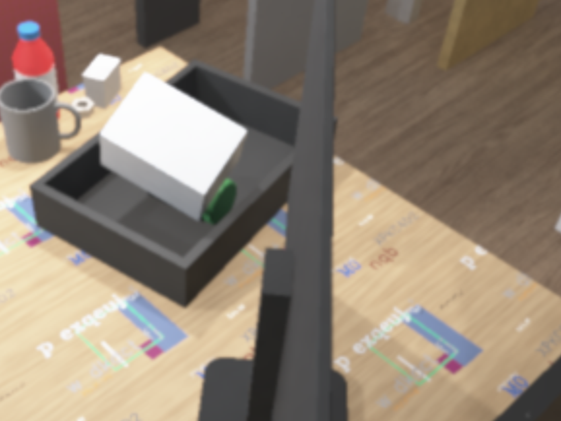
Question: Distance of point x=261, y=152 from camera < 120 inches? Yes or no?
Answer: Yes.

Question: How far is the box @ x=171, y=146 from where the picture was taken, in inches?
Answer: 39.8

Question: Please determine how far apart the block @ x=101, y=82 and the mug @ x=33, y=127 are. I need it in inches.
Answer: 6.5

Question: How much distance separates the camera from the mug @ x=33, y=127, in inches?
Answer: 45.7

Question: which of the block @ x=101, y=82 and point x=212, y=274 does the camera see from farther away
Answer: block @ x=101, y=82

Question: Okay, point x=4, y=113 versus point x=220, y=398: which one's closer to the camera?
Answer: point x=220, y=398

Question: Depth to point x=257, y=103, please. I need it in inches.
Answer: 50.0

